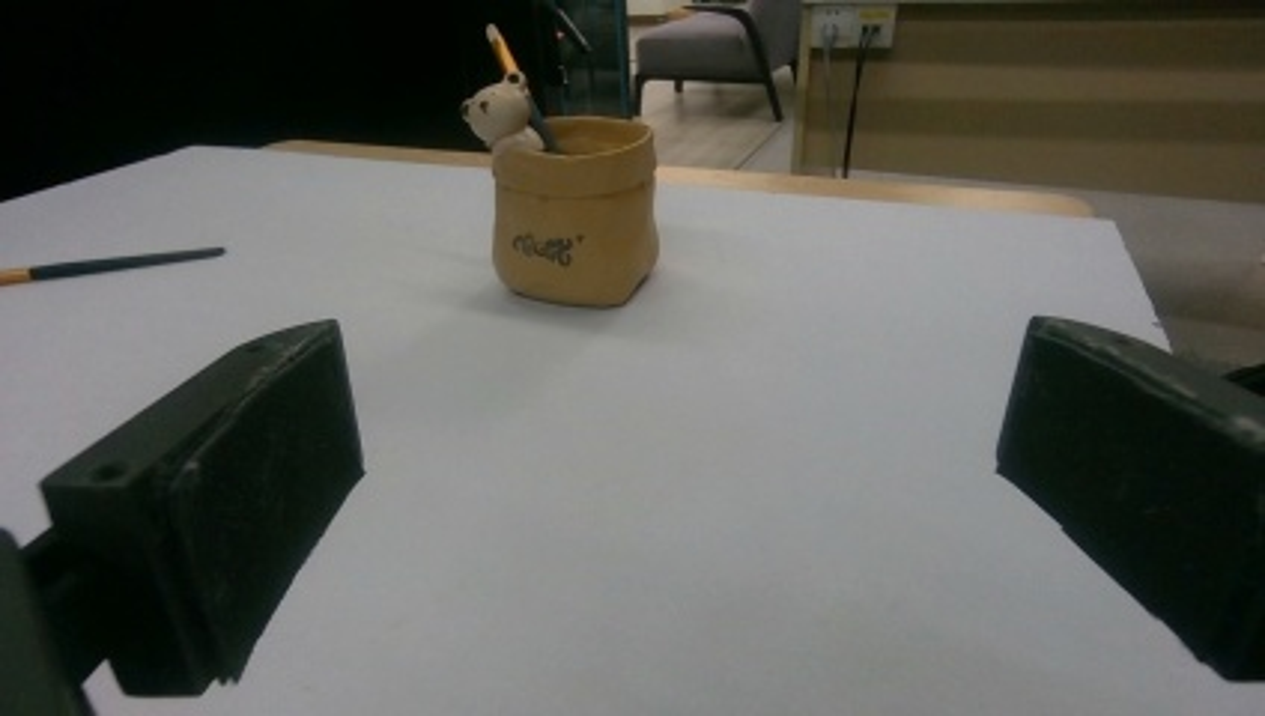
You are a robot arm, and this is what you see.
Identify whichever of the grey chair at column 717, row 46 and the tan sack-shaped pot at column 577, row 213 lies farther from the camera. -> grey chair
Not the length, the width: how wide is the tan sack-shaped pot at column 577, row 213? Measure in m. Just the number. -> 0.075
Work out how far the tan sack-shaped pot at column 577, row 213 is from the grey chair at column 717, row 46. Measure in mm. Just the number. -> 3282
